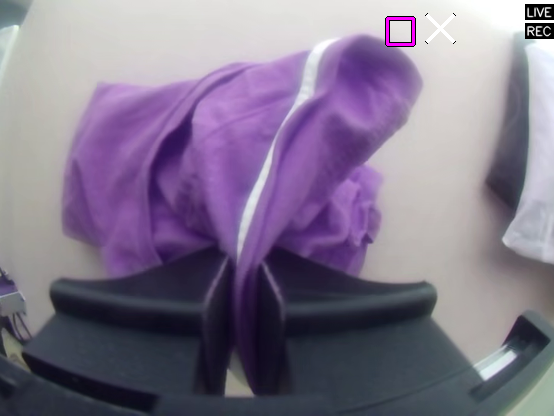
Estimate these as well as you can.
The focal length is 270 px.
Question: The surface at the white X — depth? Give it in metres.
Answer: 0.166

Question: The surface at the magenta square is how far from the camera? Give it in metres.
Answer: 0.174

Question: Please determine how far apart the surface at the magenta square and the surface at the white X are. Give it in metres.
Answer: 0.046

